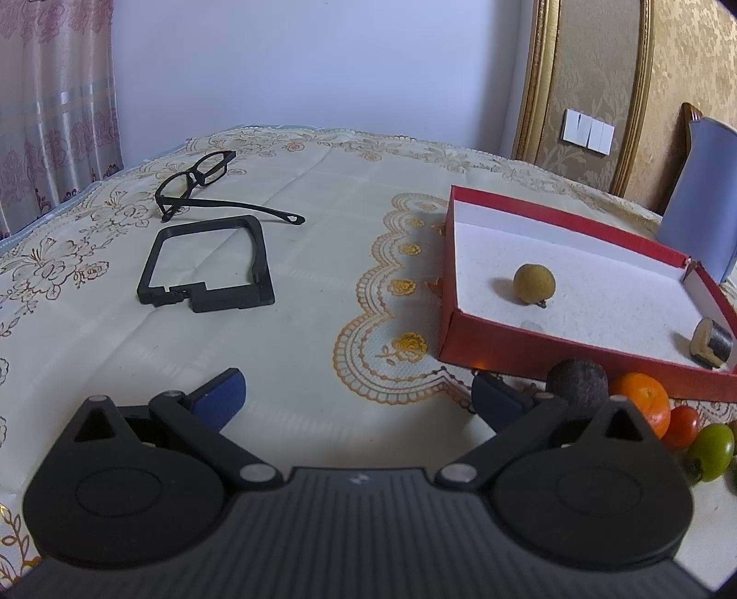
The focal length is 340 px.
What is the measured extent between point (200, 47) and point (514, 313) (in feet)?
3.327

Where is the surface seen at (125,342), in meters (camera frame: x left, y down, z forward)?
(0.132, 0.029, 0.161)

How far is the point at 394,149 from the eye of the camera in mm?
523

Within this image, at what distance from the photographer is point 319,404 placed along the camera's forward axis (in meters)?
0.148

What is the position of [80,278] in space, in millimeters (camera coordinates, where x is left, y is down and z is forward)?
(216, -10, 202)

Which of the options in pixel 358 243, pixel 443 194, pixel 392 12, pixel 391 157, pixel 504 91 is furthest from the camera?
pixel 504 91

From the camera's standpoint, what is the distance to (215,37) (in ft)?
2.269

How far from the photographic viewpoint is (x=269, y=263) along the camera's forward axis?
0.236 m

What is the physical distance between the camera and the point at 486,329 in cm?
15.0

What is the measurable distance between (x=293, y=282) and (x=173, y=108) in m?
0.942

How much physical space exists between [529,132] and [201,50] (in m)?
0.910

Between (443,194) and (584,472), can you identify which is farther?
(443,194)

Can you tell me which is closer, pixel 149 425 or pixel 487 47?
pixel 149 425

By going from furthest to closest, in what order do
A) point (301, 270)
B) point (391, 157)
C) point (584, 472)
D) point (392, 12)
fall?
point (392, 12) > point (391, 157) > point (301, 270) > point (584, 472)

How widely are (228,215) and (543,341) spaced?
0.878ft

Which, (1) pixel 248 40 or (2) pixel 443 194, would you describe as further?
(1) pixel 248 40

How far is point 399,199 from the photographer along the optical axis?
34.7 centimetres

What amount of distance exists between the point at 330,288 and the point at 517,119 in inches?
31.01

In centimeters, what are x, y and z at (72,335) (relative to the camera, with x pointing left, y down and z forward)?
(17.7, 2.7, 15.7)

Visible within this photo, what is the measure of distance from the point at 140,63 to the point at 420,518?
1193 millimetres

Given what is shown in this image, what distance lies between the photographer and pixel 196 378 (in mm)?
150

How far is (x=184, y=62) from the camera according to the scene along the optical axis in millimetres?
727

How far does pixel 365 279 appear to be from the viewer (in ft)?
0.750
